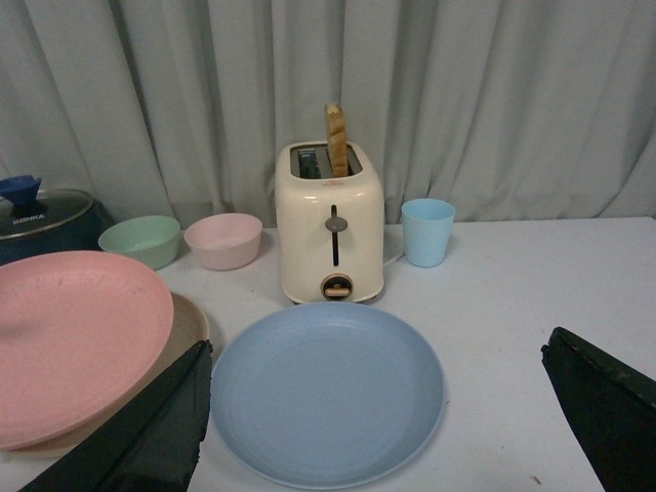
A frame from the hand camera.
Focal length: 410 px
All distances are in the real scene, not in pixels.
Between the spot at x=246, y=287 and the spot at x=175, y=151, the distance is 251 millimeters.
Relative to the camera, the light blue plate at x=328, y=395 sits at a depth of 407 millimeters.
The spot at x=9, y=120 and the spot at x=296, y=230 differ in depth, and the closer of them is the spot at x=296, y=230.
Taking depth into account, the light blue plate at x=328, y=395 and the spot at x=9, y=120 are 624 millimeters apart.
